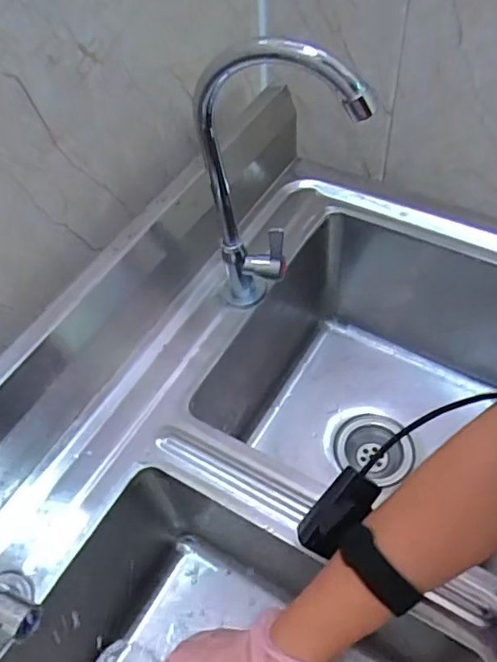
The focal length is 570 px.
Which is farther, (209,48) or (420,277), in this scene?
(209,48)

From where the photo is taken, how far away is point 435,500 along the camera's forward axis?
35.8 centimetres

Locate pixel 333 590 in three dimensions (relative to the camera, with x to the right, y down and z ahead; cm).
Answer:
(5.8, 17.5, 38.1)

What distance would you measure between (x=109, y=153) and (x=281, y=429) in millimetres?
449

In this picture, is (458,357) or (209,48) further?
(209,48)

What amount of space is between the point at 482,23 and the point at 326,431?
0.561m

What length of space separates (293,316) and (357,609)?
57.2 cm

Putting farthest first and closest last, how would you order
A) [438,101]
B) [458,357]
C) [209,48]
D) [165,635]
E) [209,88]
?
[209,48], [458,357], [438,101], [165,635], [209,88]

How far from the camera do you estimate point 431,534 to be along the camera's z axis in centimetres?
36.1

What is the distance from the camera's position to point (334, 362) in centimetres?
91.6

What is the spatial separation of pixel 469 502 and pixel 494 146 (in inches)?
22.80

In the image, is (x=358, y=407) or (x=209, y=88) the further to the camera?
(x=358, y=407)

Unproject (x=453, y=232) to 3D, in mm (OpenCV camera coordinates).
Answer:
(257, -123, 702)

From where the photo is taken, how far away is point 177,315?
26.47 inches

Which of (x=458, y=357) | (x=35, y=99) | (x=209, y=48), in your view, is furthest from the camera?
(x=209, y=48)

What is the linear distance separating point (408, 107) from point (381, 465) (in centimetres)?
51.3

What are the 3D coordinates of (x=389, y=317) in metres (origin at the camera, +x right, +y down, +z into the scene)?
(0.222, -0.021, 0.889)

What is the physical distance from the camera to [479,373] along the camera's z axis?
85.1cm

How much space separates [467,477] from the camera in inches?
13.72

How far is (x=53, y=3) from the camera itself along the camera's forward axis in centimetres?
52.4

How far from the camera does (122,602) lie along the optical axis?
69.4cm

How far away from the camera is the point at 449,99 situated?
754mm

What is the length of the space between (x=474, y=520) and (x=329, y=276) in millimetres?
571
